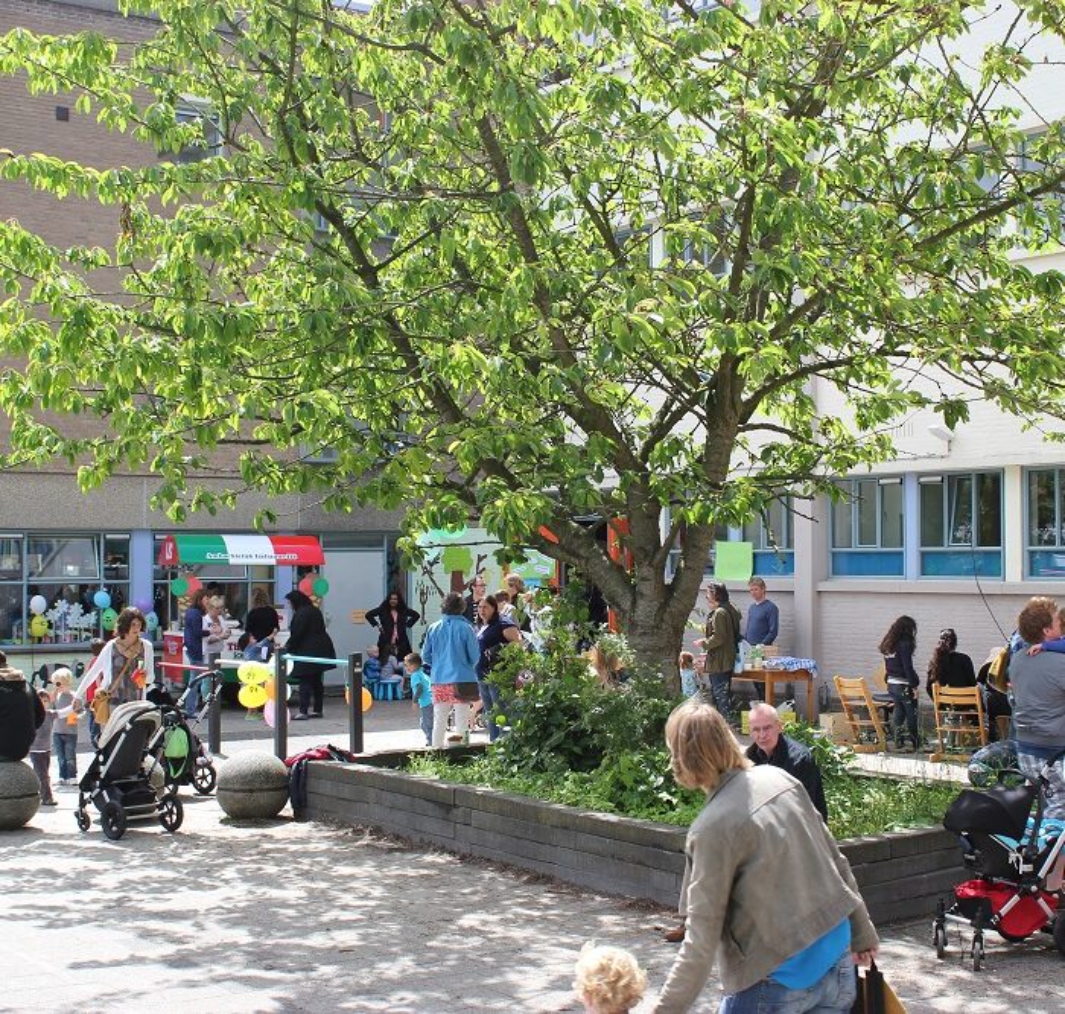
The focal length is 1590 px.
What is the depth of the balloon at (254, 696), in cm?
1935.2
